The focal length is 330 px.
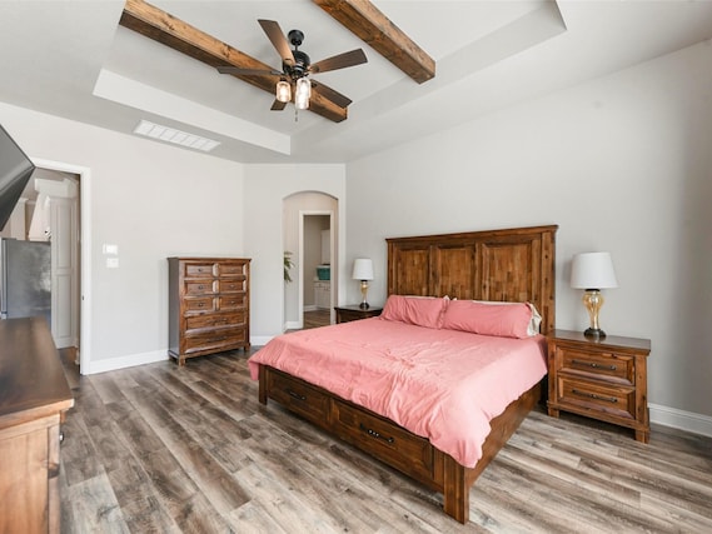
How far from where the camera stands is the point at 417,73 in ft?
9.76

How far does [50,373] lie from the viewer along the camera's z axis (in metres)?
1.01

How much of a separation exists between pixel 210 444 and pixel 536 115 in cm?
403

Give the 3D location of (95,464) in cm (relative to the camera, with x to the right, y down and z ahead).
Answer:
(-164, 125, 201)

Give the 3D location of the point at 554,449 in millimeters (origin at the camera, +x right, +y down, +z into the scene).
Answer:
(1344, 1241, 2324)

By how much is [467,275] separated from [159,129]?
3888 millimetres

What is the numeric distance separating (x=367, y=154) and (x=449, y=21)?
228cm

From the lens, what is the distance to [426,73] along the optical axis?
297 centimetres

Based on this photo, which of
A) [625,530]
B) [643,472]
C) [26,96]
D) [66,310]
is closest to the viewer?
[625,530]

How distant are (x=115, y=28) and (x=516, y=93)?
3.29 m

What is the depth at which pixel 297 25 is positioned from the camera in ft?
8.31

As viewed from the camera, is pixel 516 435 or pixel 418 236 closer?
pixel 516 435

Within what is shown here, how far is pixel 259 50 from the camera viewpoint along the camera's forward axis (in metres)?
2.84

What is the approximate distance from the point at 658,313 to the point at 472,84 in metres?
2.42

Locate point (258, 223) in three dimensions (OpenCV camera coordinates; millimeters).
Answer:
(-1552, -691, 5155)

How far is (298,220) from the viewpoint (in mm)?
7009

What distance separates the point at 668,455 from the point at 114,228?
215 inches

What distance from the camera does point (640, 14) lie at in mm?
2255

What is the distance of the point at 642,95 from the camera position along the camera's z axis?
281cm

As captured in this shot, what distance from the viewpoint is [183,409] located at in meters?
2.79

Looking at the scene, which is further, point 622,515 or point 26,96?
point 26,96

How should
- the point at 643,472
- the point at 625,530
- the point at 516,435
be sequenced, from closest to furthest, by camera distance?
the point at 625,530 < the point at 643,472 < the point at 516,435
